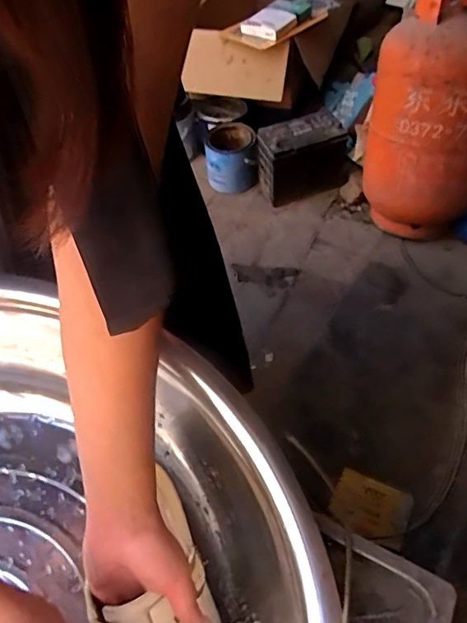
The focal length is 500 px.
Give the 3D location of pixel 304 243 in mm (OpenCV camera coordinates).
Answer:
(202, -195, 1434)

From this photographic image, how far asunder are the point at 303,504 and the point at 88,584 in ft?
0.63

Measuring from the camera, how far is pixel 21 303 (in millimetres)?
487

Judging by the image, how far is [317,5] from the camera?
1.54 metres

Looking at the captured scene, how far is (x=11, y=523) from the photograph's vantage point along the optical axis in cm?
51.6

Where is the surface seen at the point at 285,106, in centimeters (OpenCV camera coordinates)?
(16.6, -65.1, 158.8)

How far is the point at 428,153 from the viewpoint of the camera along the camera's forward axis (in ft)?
3.74

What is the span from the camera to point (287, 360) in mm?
1232

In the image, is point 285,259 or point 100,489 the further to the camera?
point 285,259

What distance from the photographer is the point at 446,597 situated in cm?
44.8

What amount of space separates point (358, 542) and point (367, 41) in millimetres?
2108

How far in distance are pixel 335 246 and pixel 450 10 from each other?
608mm

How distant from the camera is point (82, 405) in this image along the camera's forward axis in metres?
0.38

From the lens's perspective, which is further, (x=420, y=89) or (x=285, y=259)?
(x=285, y=259)

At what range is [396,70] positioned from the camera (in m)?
1.15

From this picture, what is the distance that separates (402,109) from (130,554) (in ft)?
3.57

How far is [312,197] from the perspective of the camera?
1517mm

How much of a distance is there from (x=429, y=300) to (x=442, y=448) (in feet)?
1.30

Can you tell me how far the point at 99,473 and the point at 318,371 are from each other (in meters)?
0.85

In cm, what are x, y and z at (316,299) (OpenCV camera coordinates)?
(21.5, -3.2, 131.5)

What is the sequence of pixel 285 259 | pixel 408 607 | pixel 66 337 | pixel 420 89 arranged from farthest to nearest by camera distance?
pixel 285 259 → pixel 420 89 → pixel 408 607 → pixel 66 337

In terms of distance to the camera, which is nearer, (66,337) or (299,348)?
(66,337)

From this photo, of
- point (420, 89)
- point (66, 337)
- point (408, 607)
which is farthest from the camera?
point (420, 89)
